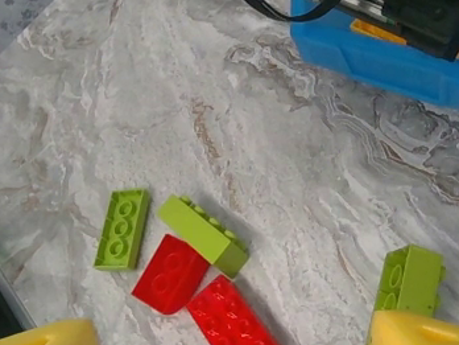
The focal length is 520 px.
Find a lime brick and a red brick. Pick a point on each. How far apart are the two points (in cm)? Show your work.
Lime brick: at (201, 234), depth ≈ 33.8 cm
Red brick: at (169, 274), depth ≈ 34.5 cm
Difference in the image plane ≈ 3.5 cm
Depth difference = 34.5 - 33.8 = 0.7 cm
Total distance = √(difference in the image plane² + depth difference²) = √(3.5² + 0.7²) = 3.6 cm
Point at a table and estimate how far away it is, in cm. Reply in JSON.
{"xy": [199, 90], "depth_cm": 45.3}
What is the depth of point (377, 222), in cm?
32.6
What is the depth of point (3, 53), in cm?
62.7
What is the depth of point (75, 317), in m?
0.396
